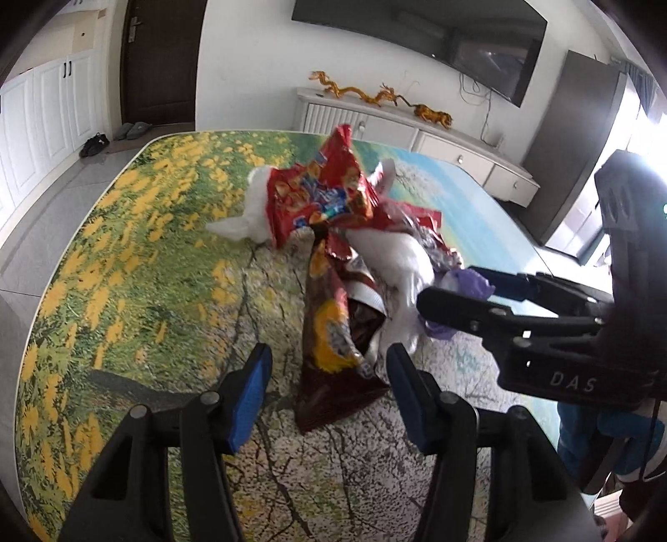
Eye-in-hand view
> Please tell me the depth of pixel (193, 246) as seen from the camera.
17.2 cm
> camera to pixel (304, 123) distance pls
104.1 cm
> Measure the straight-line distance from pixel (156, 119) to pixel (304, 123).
154.4 cm
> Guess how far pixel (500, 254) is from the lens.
26.1 cm
